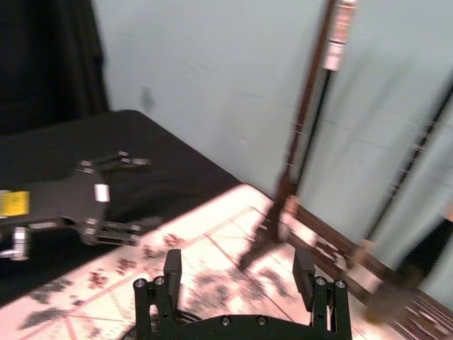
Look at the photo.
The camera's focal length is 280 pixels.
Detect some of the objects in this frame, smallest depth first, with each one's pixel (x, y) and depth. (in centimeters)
black pole: [432, 125], 18.7 cm
black pole: [345, 12], 19.6 cm
brown wooden stick: [317, 57], 24.4 cm
black cloth: [180, 179], 53.3 cm
black cloth: [52, 57], 76.9 cm

